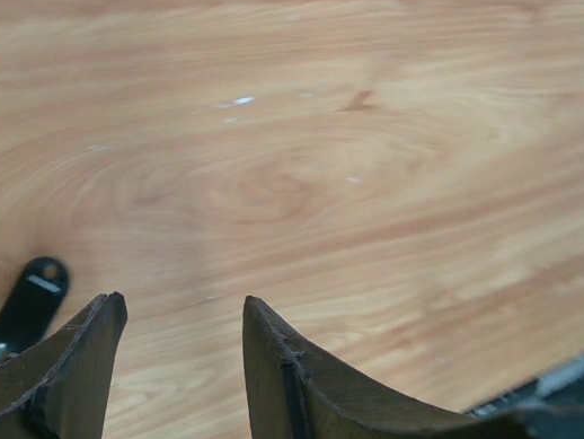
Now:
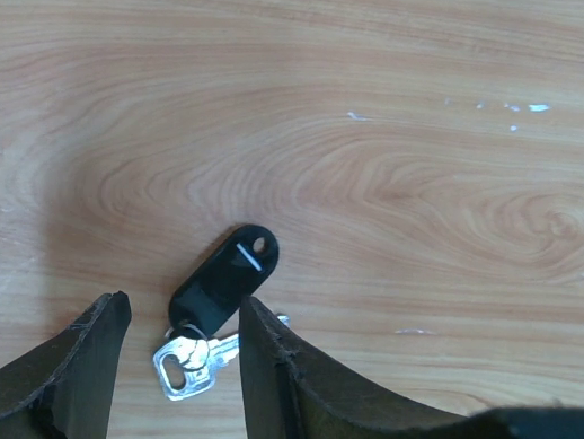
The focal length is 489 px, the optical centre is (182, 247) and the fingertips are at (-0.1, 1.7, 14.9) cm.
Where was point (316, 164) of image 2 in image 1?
[78, 194]
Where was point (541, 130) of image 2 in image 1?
[252, 116]
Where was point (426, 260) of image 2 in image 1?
[196, 240]
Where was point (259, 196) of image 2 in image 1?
[39, 233]
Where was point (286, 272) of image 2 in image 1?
[85, 285]
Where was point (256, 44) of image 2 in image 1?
out of view
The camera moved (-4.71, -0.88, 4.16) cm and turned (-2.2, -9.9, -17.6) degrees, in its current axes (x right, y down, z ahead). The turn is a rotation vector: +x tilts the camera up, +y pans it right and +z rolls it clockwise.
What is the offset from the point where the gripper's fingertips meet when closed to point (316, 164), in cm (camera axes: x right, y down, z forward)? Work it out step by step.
Same point in image 1: (78, 194)
Lens distortion: small
Corrected for the turn = (78, 194) rotated by (2.2, 9.9, 17.6) degrees = (186, 160)
Shift in x = 186 - 316 = -130 px
Pixels from centre = 186 - 182 = 4 px
Depth = (focal length × move right - pixels from centre × move ahead) / shift = (489 × (-4.71) - 4 × 4.16) / (-130) = (-2303.19 - 16.64) / (-130) = -2319.83 / (-130) = 17.8 cm
Right of the camera = (x - centre x) × depth / focal length = (316 - 182) × 17.8 / 489 = 4.9 cm
Down from the camera = (y - centre y) × depth / focal length = (164 - 247) × 17.8 / 489 = -3.0 cm
Offset = (right, down, depth) - fingertips = (4.9, -3.0, 17.8) - (-0.1, 1.7, 14.9) = (5.0, -4.7, 2.9) cm
Would closing now pinch that exact spot? no
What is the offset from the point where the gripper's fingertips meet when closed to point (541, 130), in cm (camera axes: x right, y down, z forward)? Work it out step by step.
Same point in image 1: (252, 116)
Lens distortion: small
Corrected for the turn = (252, 116) rotated by (2.2, 9.9, 17.6) degrees = (384, 131)
Shift in x = 384 - 541 = -157 px
Pixels from centre = 384 - 182 = 202 px
Depth = (focal length × move right - pixels from centre × move ahead) / shift = (489 × (-4.71) - 202 × 4.16) / (-157) = (-2303.19 - 840.32) / (-157) = -3143.51 / (-157) = 20.0 cm
Right of the camera ≈ 14.9 cm
Down from the camera ≈ -4.9 cm
Offset = (right, down, depth) - fingertips = (14.9, -4.9, 20.0) - (-0.1, 1.7, 14.9) = (15.0, -6.6, 5.1) cm
Would closing now pinch that exact spot? no
